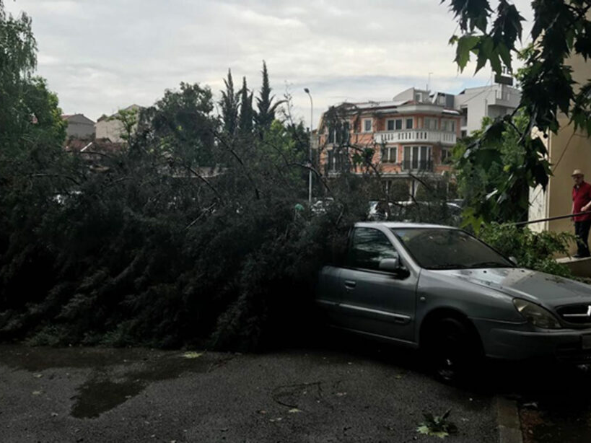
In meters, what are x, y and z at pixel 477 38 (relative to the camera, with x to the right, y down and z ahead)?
(1.11, -1.12, 3.94)

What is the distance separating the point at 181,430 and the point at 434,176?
7.17 meters

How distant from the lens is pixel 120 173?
9.14 metres

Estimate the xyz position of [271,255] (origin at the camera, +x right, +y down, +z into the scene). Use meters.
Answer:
(-0.28, 0.39, 7.48)

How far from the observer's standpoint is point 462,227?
16.5 ft

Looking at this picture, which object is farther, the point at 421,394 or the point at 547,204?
the point at 547,204

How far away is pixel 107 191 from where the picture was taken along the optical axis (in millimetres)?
8760

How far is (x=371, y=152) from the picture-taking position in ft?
34.2

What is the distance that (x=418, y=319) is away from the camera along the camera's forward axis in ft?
20.5

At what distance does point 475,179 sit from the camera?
8.01 m

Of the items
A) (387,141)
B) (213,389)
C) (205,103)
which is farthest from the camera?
(387,141)

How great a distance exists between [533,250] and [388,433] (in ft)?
24.4

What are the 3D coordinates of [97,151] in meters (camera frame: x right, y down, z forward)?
(-2.99, -1.06, 9.66)

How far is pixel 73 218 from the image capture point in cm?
871

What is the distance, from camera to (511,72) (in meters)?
3.89

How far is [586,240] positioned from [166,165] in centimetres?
891

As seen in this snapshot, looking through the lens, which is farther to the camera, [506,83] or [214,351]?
[214,351]

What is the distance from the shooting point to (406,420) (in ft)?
16.9

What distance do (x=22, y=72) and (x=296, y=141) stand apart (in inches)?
976

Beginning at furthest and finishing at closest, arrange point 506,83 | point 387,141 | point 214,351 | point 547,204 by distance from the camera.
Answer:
1. point 547,204
2. point 387,141
3. point 214,351
4. point 506,83

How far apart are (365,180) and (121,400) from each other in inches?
209

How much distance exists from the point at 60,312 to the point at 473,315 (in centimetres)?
539

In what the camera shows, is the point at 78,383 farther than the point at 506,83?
Yes
